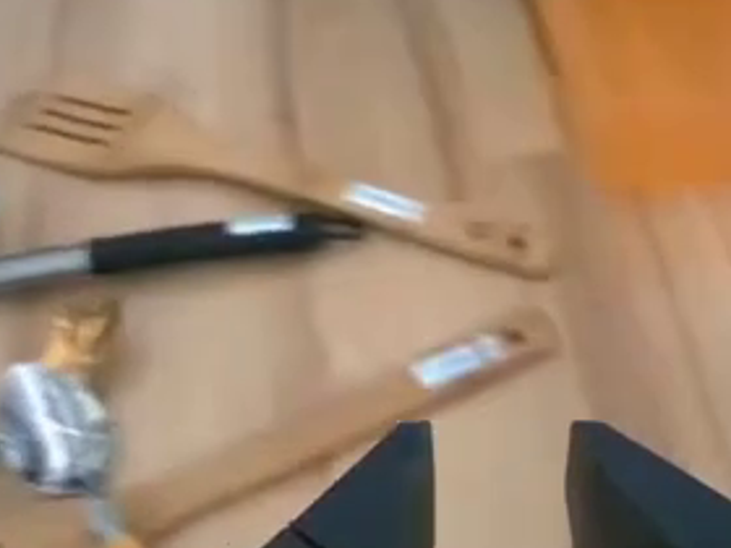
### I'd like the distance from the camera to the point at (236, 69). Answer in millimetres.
488 millimetres

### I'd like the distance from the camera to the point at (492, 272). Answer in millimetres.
395 millimetres

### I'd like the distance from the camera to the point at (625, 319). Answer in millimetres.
374 millimetres

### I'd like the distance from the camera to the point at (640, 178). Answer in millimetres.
409 millimetres

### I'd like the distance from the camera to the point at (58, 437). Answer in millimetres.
343 millimetres

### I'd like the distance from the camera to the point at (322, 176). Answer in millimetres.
424 millimetres

